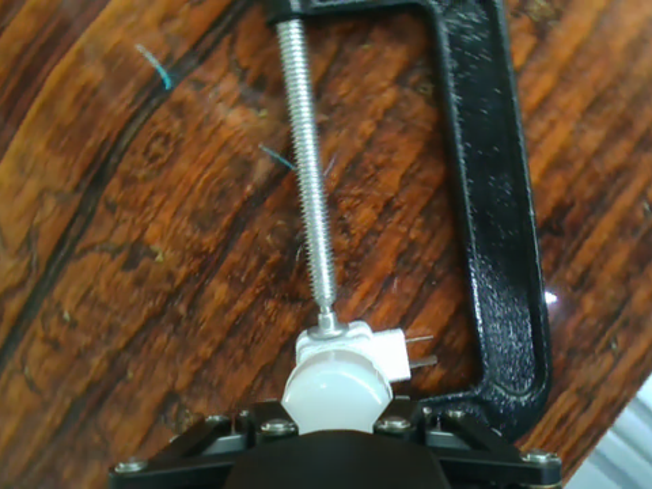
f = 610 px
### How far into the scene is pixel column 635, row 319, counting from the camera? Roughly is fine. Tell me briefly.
36 cm, roughly.

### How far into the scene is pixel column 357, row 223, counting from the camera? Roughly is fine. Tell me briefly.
36 cm, roughly.

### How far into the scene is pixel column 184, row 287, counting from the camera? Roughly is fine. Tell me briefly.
37 cm, roughly.

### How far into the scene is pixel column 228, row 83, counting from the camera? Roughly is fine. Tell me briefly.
36 cm, roughly.

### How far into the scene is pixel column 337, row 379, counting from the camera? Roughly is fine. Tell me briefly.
23 cm, roughly.

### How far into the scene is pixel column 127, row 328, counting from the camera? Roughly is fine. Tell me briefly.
37 cm, roughly.

